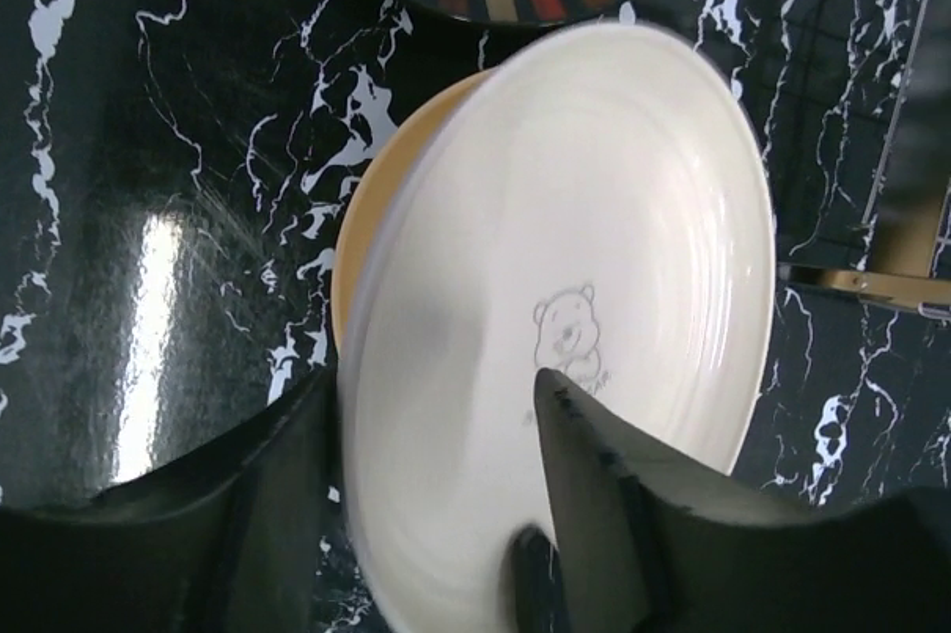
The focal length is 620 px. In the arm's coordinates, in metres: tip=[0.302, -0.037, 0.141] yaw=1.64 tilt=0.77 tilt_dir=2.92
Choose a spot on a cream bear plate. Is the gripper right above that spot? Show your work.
Cream bear plate: at (579, 226)
Where the gripper would land: (427, 366)
Error right in the image ≈ 0.054 m
Error up in the image ≈ 0.036 m
Image right, in the arm's axes = (cos(yaw), sin(yaw)) = (cos(1.64), sin(1.64)) = (-0.069, 0.998)
Image up, in the arm's axes = (-sin(yaw), cos(yaw)) = (-0.998, -0.069)
Move = error right × image right + error up × image up = 0.054 × (-0.069, 0.998) + 0.036 × (-0.998, -0.069) = (-0.040, 0.051) m
Target = tip + move = (0.302, -0.037) + (-0.040, 0.051) = (0.262, 0.014) m
Length of the move = √((-0.040)² + 0.051²) = 0.065 m
Lined up (within 0.02 m)? 0.065 ≥ 0.02, so no
